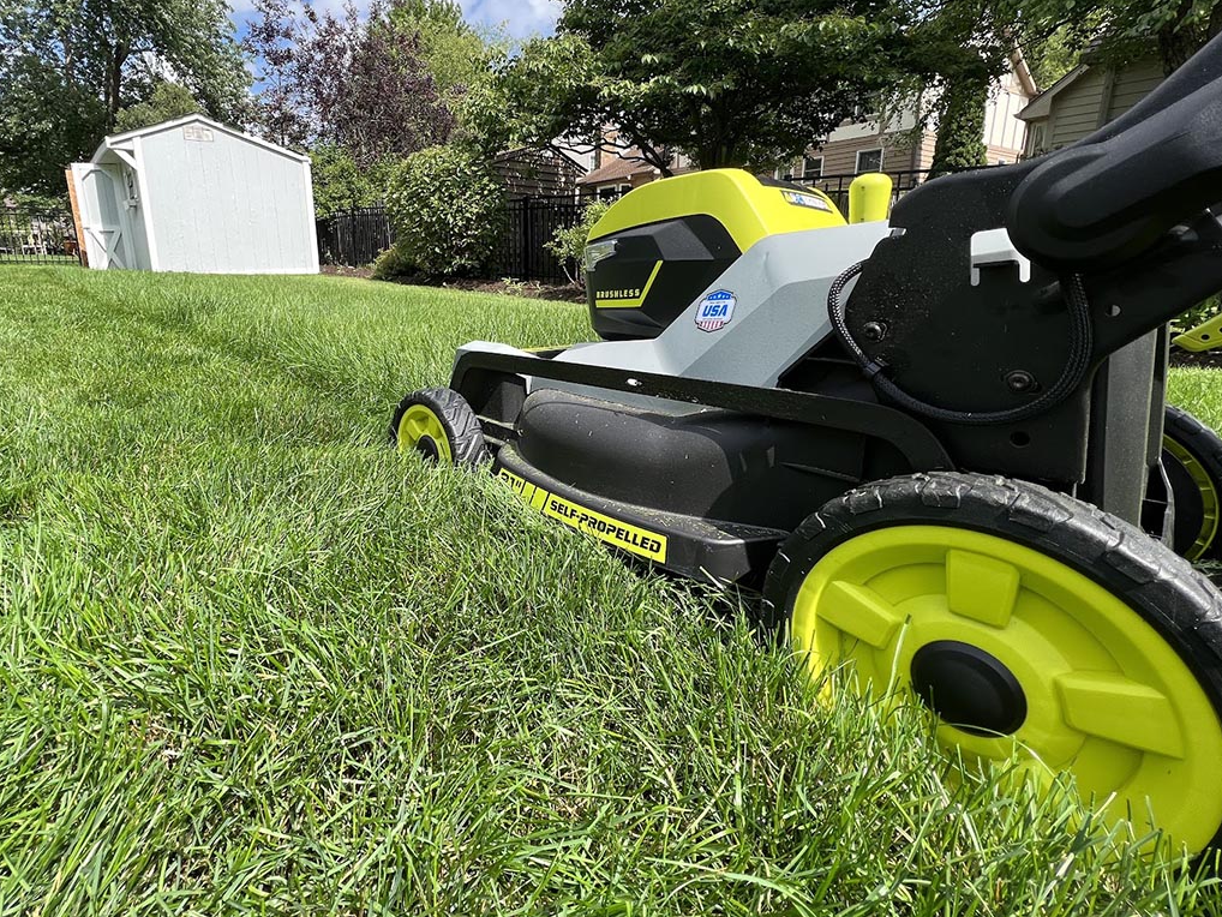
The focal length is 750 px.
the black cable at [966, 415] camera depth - 43.6 cm
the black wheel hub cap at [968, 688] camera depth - 41.9 cm
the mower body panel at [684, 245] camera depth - 57.8 cm
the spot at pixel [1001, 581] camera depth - 41.0 cm
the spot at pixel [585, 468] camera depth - 55.9 cm
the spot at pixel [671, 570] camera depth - 50.0 cm
